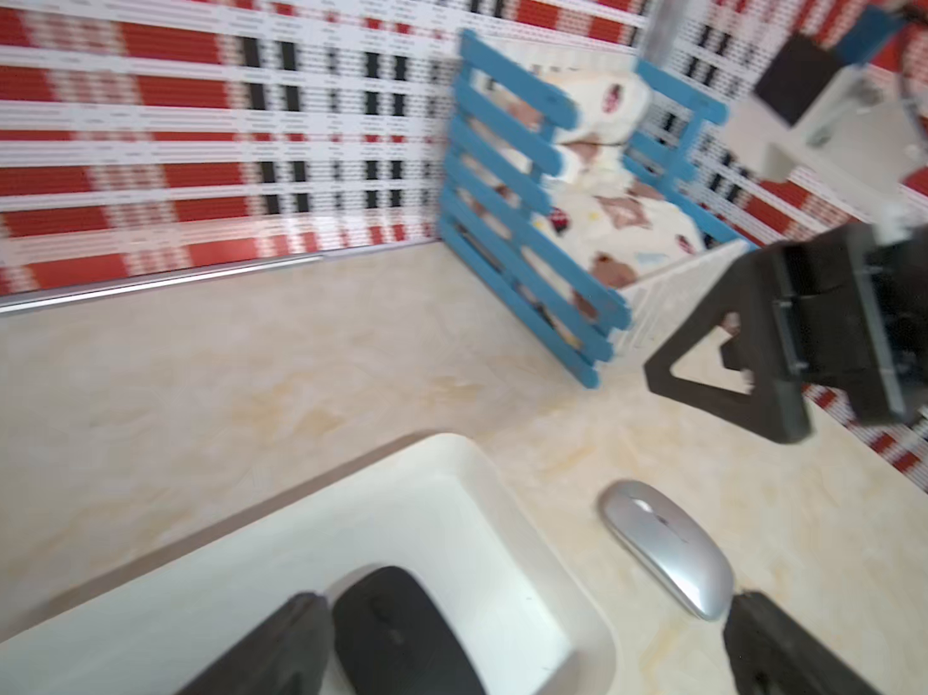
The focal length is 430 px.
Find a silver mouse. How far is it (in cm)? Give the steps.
Pixel: (653, 527)
Opposite edges: (648, 567), (696, 522)
Size in the image = sqrt((696 - 648)^2 + (567 - 522)^2) = 66 px
Actual size ≈ 5.3 cm
Depth = focal length * actual size / size in the image = 430 * 5.3 / 66 = 34.5 cm
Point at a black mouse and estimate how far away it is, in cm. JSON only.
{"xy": [404, 659], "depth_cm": 23.1}
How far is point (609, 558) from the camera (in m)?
0.329
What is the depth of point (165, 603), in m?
0.230
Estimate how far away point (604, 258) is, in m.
0.473
